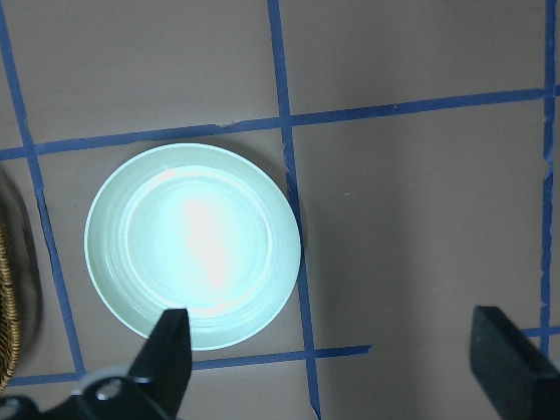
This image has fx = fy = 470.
Of point [263, 399] and point [313, 97], which lies nearer to the camera?
Point [313, 97].
How far does the camera sit from point [35, 251]?
46.5 centimetres.
So how far is point [175, 74] from point [313, 97]?
12.5 centimetres.
Straight-line distance, point [539, 139] to point [37, 206]?
47.4 centimetres.
How far is it from point [263, 399] over to point [35, 251]?
27.4 centimetres.
What's the depth to point [37, 206]?
45.4 centimetres.
Quick one: depth of point [474, 73]?
41.1 centimetres.
